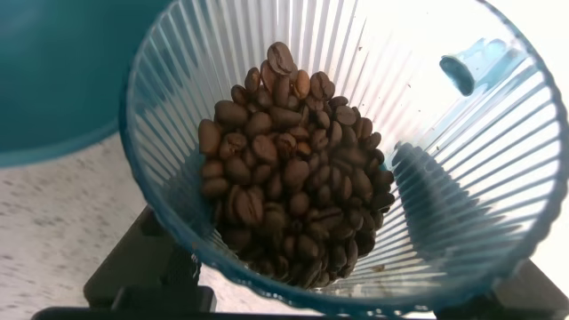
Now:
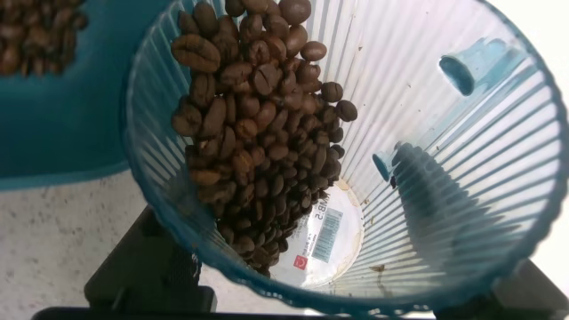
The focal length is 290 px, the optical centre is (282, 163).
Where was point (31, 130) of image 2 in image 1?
out of view
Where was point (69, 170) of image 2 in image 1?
[18, 151]
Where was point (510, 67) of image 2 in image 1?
moved
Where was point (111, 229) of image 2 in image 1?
[102, 218]
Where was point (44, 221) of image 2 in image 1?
[20, 212]
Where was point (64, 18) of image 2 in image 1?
out of view
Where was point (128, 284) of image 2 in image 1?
on the gripper
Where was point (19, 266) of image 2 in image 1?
out of view
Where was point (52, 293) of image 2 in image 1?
[38, 290]
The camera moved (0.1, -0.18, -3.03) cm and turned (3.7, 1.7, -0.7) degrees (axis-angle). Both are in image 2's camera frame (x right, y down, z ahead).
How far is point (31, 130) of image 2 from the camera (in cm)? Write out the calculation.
Same point in image 1: out of view, so can't triangulate
Depth by eye ~ 13.4 cm
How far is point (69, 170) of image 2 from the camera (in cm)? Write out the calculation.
Same point in image 1: (18, 151)
Lens distortion: small
Corrected for the turn = (18, 151) rotated by (-3.7, -1.7, 0.7) degrees = (2, 166)
Parallax in x = 2 - 69 = -67 px
Pixels from centre = 2 - 282 = -280 px
Depth = (focal length * move right - pixels from centre * move ahead) / parallax = (290 * 0.1 - (-280) * (-3.03)) / (-67) = (29 - 848.4) / (-67) = -819.4 / (-67) = 12.2 cm
